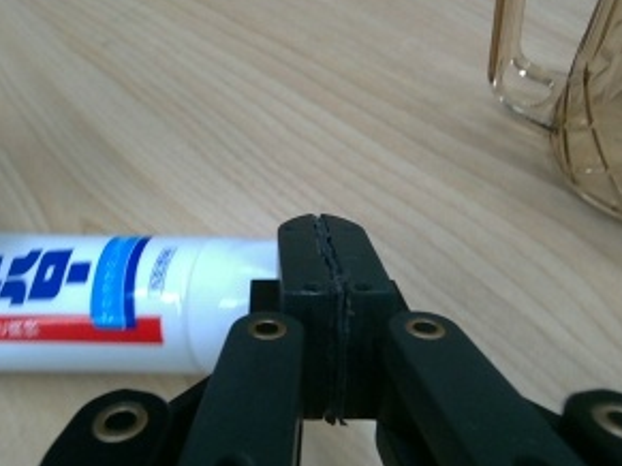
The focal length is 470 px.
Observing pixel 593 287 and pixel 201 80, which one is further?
pixel 201 80

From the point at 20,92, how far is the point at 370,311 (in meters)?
0.253

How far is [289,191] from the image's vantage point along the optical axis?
0.182m

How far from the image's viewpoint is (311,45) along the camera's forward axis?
235mm

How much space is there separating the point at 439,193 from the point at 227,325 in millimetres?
99

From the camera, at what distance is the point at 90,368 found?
13.2 centimetres

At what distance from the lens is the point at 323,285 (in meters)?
0.076

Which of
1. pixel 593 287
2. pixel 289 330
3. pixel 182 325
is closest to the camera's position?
pixel 289 330

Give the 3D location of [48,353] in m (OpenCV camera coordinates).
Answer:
(-0.076, 0.035, 0.129)

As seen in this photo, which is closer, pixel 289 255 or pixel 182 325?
pixel 289 255

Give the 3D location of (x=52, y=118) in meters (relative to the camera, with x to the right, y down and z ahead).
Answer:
(-0.131, -0.058, 0.225)

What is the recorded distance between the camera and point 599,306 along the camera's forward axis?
0.145m

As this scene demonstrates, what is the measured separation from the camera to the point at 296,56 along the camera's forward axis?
23.2cm

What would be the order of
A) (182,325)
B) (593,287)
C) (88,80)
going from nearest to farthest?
(182,325) → (593,287) → (88,80)

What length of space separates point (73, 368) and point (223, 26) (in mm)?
199

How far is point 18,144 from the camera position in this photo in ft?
0.708

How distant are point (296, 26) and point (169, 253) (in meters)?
0.170

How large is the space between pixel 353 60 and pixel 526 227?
11.5cm

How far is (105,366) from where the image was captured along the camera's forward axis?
0.129m

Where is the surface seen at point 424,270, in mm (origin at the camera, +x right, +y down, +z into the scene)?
(37, 12, 157)

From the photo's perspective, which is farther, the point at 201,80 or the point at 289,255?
the point at 201,80

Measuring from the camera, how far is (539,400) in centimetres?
13.2
